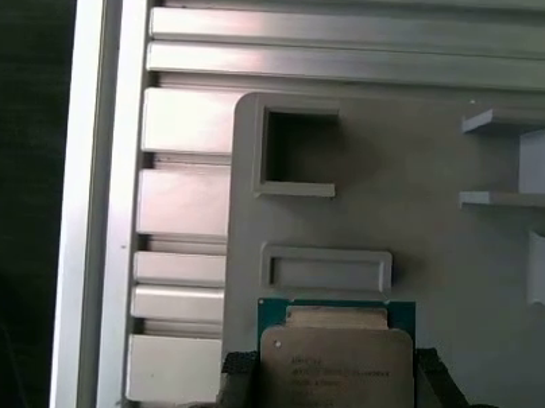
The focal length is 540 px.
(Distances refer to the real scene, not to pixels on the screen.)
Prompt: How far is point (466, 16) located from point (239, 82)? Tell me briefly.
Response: roughly 12 cm

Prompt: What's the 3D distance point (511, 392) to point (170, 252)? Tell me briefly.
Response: The distance is about 17 cm.

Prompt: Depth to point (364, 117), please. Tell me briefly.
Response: The depth is 25 cm.

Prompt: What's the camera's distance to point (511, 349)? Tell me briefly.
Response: Roughly 25 cm.

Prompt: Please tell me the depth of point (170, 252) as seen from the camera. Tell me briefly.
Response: The camera is 27 cm from point (170, 252).

